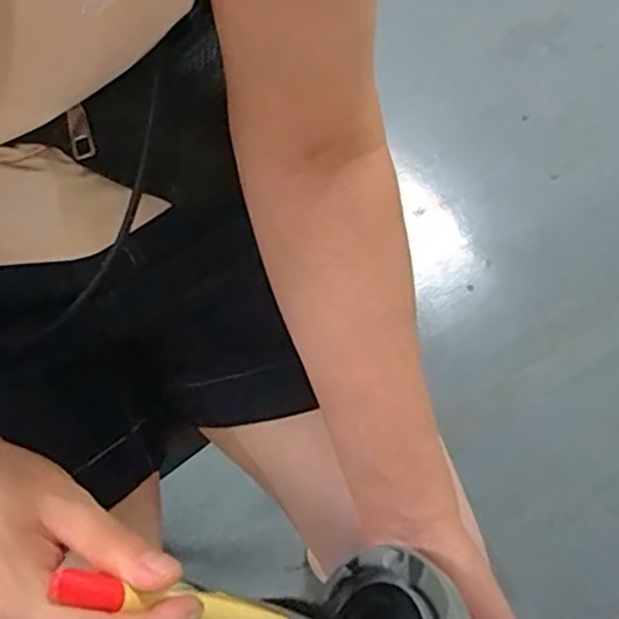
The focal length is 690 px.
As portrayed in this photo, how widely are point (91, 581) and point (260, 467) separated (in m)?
0.244

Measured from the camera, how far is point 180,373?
0.471 m

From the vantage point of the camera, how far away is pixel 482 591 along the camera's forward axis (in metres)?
0.399

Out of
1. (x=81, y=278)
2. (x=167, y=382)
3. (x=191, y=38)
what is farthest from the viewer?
(x=167, y=382)

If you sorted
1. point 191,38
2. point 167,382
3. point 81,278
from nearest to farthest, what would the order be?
point 191,38 < point 81,278 < point 167,382

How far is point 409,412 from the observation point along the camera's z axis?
39.8 cm

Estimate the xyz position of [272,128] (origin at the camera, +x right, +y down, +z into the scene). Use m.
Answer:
(-0.020, -0.093, 0.342)

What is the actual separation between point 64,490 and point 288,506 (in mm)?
233

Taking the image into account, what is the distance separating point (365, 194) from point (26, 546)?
8.84 inches

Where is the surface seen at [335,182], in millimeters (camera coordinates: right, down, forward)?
(12, -67, 355)

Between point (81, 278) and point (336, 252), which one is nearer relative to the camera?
point (336, 252)

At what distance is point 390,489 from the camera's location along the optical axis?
0.406m

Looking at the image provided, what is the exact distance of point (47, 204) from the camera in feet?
1.186

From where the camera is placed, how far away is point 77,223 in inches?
14.75

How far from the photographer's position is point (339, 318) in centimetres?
38.2

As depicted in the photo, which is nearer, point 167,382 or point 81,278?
point 81,278

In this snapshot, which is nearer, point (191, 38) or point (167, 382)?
point (191, 38)

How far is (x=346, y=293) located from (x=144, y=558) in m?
0.168

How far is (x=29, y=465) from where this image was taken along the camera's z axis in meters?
0.301

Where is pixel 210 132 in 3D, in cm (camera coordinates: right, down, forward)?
(-5.8, -10.2, 38.5)

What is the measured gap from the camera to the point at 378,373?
39.1cm

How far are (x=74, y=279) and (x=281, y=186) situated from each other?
15.0 cm

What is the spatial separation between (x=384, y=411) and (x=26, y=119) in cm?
24.2
